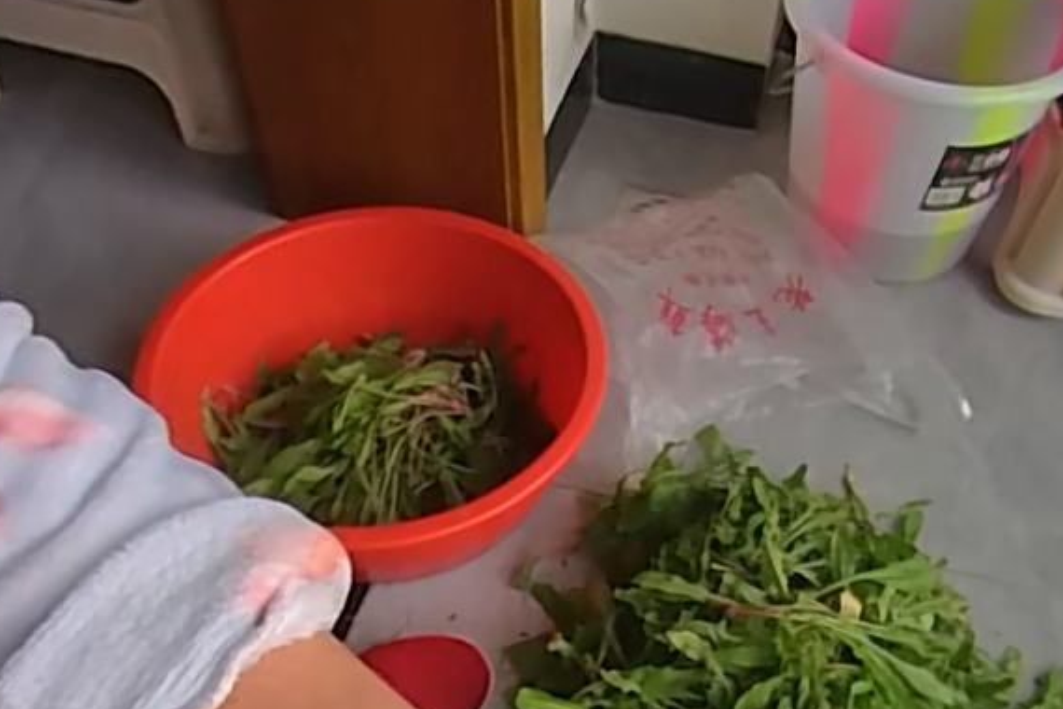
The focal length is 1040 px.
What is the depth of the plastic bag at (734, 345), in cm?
103.3
